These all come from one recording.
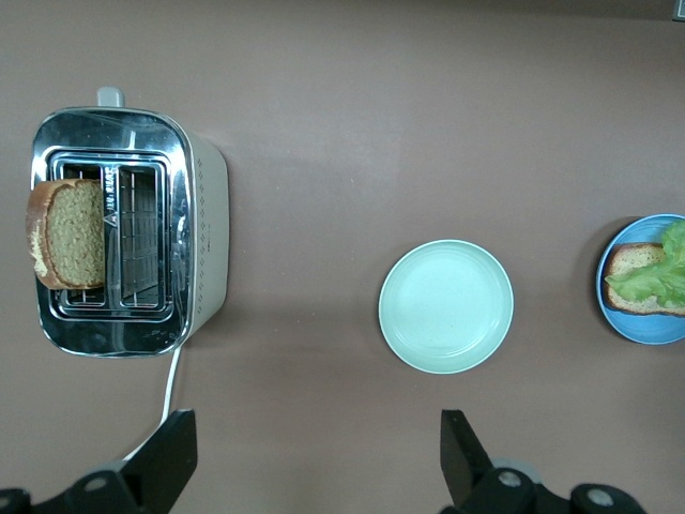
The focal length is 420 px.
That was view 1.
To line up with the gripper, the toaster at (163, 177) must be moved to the right in this image.
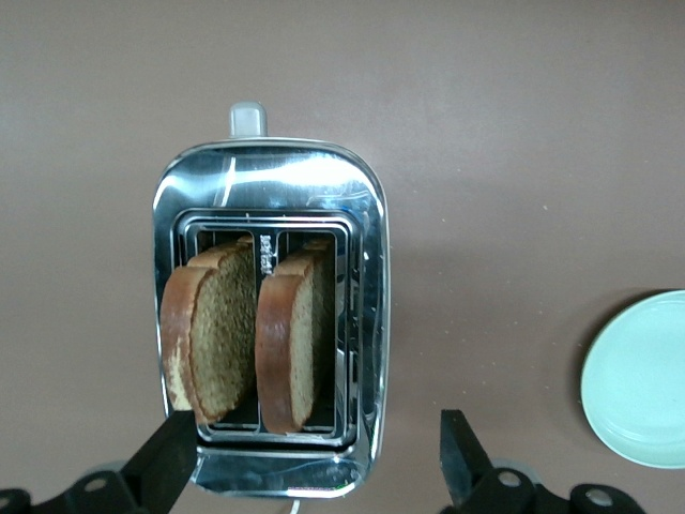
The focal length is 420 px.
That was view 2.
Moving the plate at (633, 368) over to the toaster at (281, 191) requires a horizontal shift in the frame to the left.
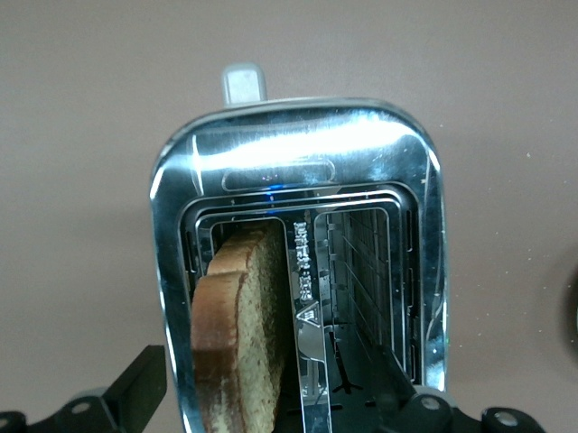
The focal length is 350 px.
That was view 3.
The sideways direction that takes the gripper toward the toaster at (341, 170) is right.
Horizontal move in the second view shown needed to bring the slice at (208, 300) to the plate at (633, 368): right.
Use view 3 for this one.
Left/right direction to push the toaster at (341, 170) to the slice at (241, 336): left.
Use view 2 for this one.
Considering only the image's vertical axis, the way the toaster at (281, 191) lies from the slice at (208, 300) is up.
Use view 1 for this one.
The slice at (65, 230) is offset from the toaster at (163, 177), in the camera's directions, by 3.2 inches to the left, 2.1 inches down and 0.9 inches back.
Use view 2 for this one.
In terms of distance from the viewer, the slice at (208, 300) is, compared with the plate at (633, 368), closer.
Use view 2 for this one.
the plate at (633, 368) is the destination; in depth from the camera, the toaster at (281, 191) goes farther
